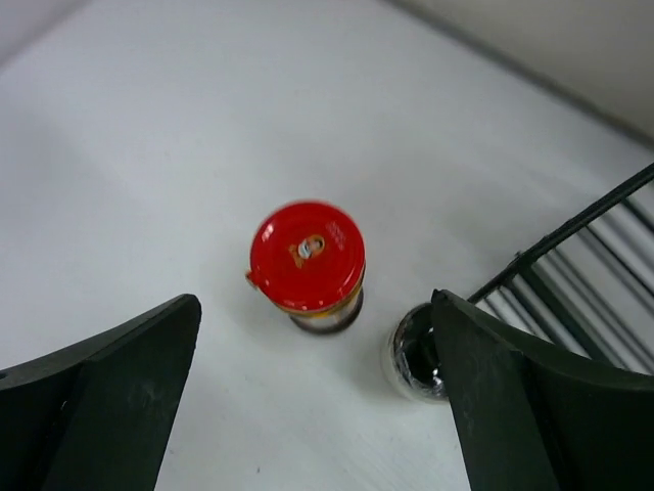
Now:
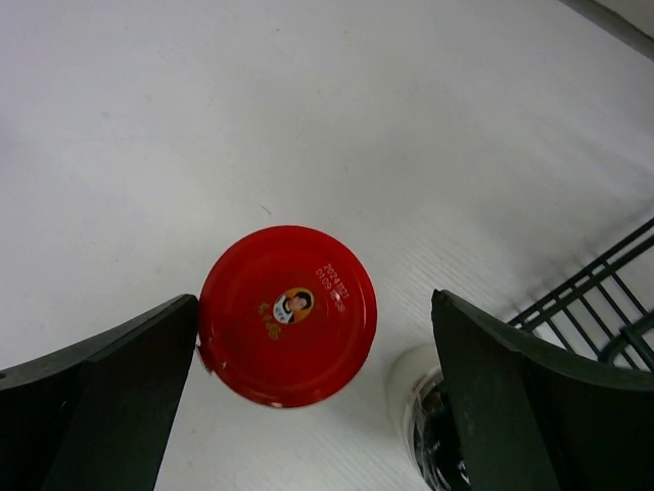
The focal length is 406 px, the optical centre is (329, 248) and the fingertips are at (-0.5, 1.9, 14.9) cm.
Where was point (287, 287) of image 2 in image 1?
[307, 235]
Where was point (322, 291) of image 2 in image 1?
[330, 237]
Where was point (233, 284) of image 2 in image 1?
[272, 235]
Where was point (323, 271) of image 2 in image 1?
[330, 225]
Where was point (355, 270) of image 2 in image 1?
[351, 226]
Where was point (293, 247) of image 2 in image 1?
[310, 211]
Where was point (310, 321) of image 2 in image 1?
[322, 256]
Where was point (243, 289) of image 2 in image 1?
[279, 238]
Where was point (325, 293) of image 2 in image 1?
[332, 238]
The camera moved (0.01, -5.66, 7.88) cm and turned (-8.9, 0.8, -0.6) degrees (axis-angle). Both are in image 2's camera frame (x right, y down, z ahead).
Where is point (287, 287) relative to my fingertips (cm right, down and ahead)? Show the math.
Same point in image 1: (307, 235)
Lens distortion: small
Corrected for the turn = (307, 235) rotated by (8.9, -0.8, 0.6) degrees = (301, 171)
Disparity in y = 171 − 287 = -116 px
Pixels from centre = 171 − 248 = -77 px
Depth = (focal length × move down − pixels from centre × move ahead) / disparity = (406 × (-5.66) − (-77) × 7.88) / (-116) = (-2297.96 − (-606.76)) / (-116) = -1691.2 / (-116) = 14.6 cm
Right of the camera = (x − centre x) × depth / focal length = (287 − 329) × 14.6 / 406 = -1.5 cm
Down from the camera = (y − centre y) × depth / focal length = (287 − 248) × 14.6 / 406 = 1.4 cm
Offset = (right, down, depth) − fingertips = (-1.5, 1.4, 14.6) − (-0.5, 1.9, 14.9) = (-1.0, -0.5, -0.3) cm
Between the fingers? yes
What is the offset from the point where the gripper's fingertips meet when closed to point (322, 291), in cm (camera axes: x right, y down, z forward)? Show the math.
Same point in image 1: (330, 237)
Lens distortion: small
Corrected for the turn = (330, 237) rotated by (8.9, -0.8, 0.6) degrees = (325, 173)
Disparity in y = 173 − 291 = -118 px
Pixels from centre = 173 − 248 = -75 px
Depth = (focal length × move down − pixels from centre × move ahead) / disparity = (406 × (-5.66) − (-75) × 7.88) / (-118) = (-2297.96 − (-591)) / (-118) = -1706.96 / (-118) = 14.5 cm
Right of the camera = (x − centre x) × depth / focal length = (322 − 329) × 14.5 / 406 = -0.2 cm
Down from the camera = (y − centre y) × depth / focal length = (291 − 248) × 14.5 / 406 = 1.5 cm
Offset = (right, down, depth) − fingertips = (-0.2, 1.5, 14.5) − (-0.5, 1.9, 14.9) = (0.3, -0.4, -0.4) cm
Between the fingers? yes
